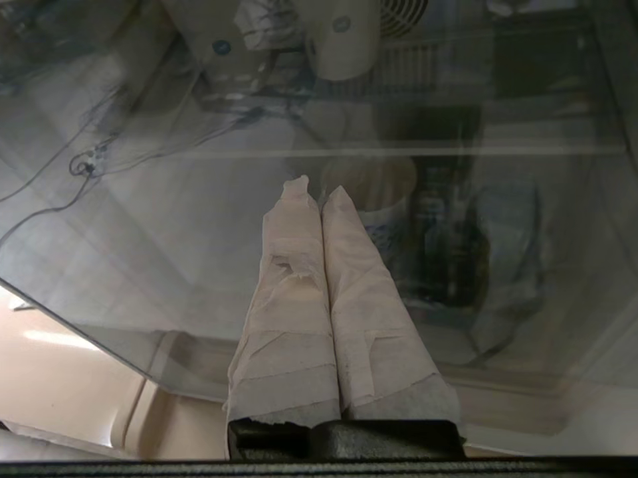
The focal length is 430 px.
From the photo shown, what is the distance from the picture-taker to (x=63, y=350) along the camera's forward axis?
47.6 centimetres

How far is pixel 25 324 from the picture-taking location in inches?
20.00

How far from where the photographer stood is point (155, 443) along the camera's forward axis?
0.40 metres

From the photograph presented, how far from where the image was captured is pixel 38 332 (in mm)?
498

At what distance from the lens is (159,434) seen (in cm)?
40.0

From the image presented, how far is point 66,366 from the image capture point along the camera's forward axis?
1.514ft

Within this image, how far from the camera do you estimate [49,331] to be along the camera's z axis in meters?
0.49

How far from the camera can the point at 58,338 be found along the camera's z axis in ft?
1.60

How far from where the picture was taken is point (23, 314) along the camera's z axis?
51.8cm
